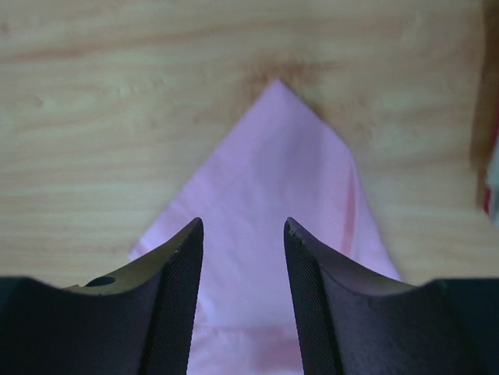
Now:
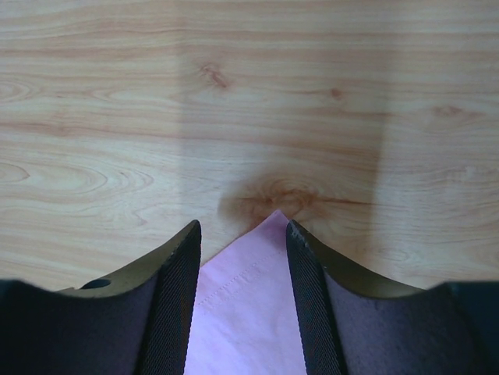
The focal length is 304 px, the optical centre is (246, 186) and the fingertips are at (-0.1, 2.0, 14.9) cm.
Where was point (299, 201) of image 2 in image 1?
[291, 70]
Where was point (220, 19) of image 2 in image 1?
out of view
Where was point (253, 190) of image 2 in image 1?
[250, 69]
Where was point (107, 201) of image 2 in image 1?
[122, 111]
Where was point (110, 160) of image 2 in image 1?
[121, 70]
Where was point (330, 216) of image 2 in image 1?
[319, 81]
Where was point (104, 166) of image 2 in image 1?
[116, 78]
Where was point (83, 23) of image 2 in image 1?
out of view
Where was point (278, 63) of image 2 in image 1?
out of view
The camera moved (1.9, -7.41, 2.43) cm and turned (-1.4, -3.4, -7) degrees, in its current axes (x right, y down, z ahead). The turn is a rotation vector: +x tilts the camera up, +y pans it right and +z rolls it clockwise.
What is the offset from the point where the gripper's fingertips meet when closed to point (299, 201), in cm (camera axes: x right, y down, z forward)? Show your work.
Same point in image 1: (291, 70)
Lens distortion: small
With the camera's turn undone = (291, 70) rotated by (1.4, 3.4, 7) degrees = (325, 68)
Disparity in y = 68 - 201 = -133 px
Pixels from centre = 68 - 186 = -118 px
Depth = (focal length * move down - pixels from centre * move ahead) / disparity = (304 * (-7.41) - (-118) * 2.43) / (-133) = (-2252.64 - (-286.74)) / (-133) = -1965.9 / (-133) = 14.8 cm
Right of the camera = (x - centre x) * depth / focal length = (299 - 246) * 14.8 / 304 = 2.6 cm
Down from the camera = (y - centre y) * depth / focal length = (201 - 186) * 14.8 / 304 = 0.7 cm
Offset = (right, down, depth) - fingertips = (2.6, 0.7, 14.8) - (-0.1, 2.0, 14.9) = (2.7, -1.3, -0.1) cm
Between the fingers? maybe
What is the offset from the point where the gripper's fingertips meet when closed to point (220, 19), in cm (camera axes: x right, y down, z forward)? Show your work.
Same point in image 1: out of view, so can't triangulate
Estimated depth: about 13.8 cm
Right of the camera = (x - centre x) * depth / focal length = (220 - 246) * 13.8 / 304 = -1.2 cm
Down from the camera = (y - centre y) * depth / focal length = (19 - 186) * 13.8 / 304 = -7.6 cm
Offset = (right, down, depth) - fingertips = (-1.2, -7.6, 13.8) - (-0.1, 2.0, 14.9) = (-1.1, -9.6, -1.1) cm
Between the fingers? no
